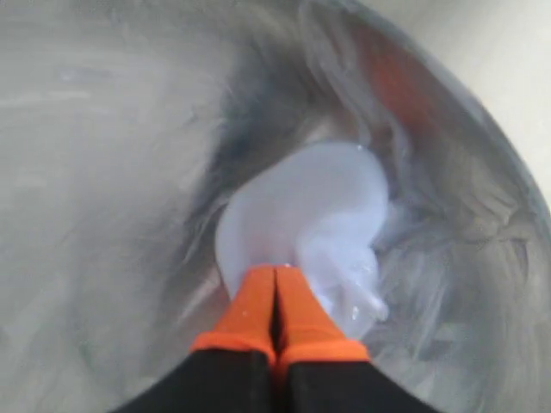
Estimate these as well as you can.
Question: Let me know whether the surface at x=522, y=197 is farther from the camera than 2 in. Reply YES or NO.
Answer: YES.

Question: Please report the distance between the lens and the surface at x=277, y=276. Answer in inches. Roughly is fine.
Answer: 4 in.

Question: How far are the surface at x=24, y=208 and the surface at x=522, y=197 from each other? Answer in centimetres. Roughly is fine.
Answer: 13 cm.

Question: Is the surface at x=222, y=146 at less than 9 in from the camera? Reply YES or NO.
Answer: YES.

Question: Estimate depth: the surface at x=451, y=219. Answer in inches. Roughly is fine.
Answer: 5 in.

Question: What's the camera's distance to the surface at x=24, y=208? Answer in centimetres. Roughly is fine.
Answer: 12 cm.

